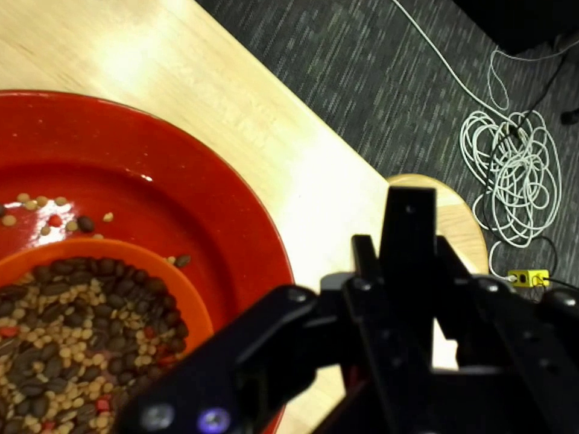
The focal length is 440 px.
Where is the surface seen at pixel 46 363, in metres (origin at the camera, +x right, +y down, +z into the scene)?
(-0.121, 0.073, 0.231)

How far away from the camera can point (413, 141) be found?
168.2 cm

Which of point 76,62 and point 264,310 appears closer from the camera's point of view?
point 264,310

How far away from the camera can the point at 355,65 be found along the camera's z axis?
1597 millimetres

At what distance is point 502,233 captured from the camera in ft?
6.01

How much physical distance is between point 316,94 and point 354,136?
20.2cm

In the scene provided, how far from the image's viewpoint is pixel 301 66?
4.935ft

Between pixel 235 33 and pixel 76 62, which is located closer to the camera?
pixel 76 62

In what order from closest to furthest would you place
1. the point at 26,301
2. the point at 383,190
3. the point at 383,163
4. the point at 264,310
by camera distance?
the point at 264,310, the point at 26,301, the point at 383,190, the point at 383,163

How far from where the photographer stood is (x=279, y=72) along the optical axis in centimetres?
146.8

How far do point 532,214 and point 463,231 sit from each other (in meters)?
1.34

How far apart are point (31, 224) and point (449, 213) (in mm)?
697

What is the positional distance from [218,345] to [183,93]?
22.2cm

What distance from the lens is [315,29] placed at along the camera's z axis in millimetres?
1540

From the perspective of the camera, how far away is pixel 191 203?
0.875ft

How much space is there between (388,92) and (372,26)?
9.92 inches

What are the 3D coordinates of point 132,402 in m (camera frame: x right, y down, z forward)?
(-0.029, 0.034, 0.085)

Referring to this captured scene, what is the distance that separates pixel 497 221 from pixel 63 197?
6.154 feet

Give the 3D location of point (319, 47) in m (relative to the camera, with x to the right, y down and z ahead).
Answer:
(0.105, -0.593, 1.540)

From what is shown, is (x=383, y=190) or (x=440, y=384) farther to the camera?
(x=383, y=190)

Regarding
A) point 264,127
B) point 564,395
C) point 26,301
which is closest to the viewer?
point 564,395

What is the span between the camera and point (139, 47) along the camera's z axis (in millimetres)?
278

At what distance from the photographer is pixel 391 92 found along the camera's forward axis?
165.6cm
